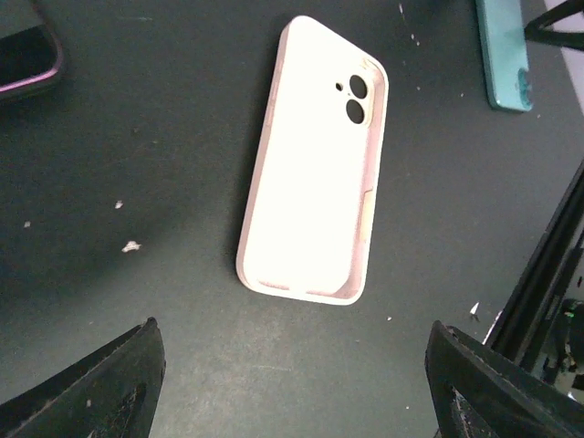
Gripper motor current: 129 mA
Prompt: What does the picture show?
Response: A pale pink phone case lies on a dark, marked surface between two black gripper fingers, with a teal object and a dark object near the top edges.

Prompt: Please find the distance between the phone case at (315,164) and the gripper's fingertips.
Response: 124 mm.

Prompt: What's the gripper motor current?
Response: 129 mA

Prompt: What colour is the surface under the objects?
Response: Dark grey

